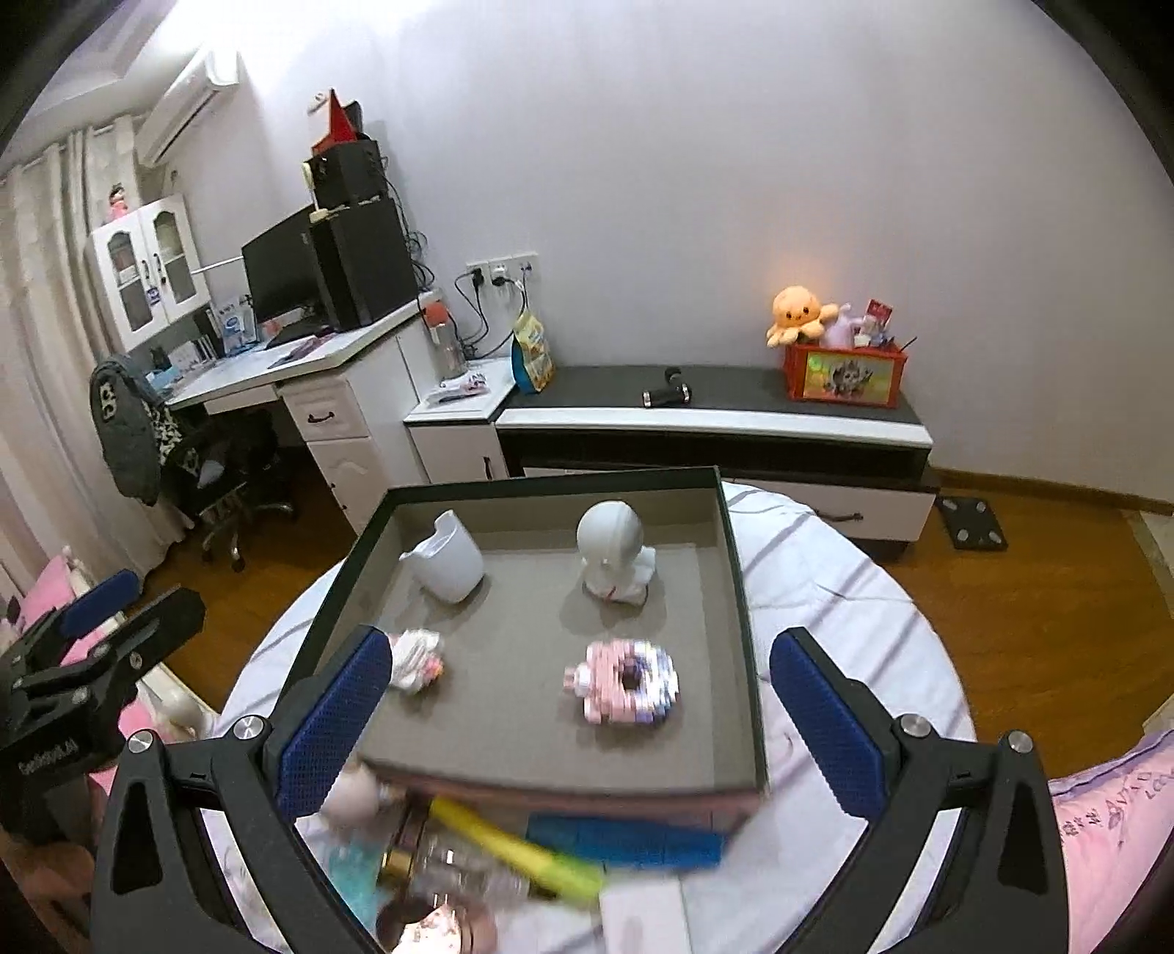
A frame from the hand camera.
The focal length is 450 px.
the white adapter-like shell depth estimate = 310 mm
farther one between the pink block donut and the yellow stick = the pink block donut
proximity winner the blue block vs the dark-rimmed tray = the blue block
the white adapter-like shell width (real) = 51 mm
